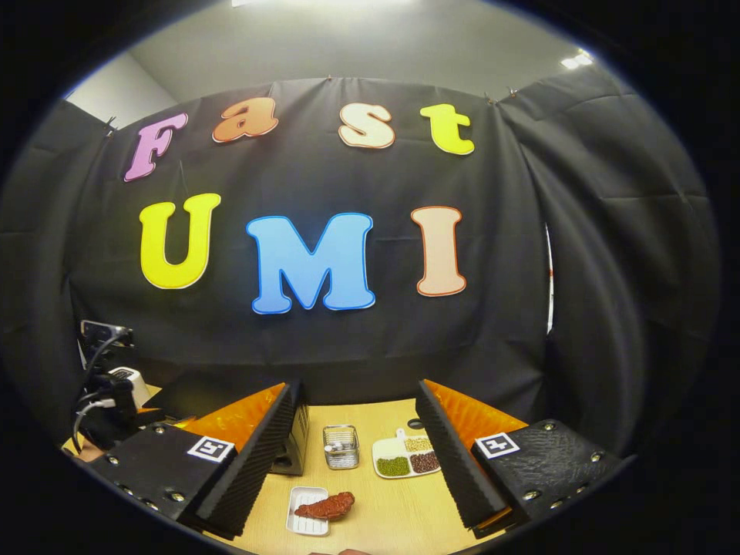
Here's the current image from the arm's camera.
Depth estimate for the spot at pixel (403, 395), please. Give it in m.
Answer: About 0.673 metres.
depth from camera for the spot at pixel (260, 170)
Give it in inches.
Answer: About 22.3 inches.
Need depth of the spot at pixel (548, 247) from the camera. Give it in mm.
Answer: 689 millimetres from the camera.
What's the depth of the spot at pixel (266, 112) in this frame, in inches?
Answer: I'd estimate 21.9 inches.
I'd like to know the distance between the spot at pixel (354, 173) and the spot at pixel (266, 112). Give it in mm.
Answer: 389 millimetres
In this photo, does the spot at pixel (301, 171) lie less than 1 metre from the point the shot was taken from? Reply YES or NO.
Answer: YES.
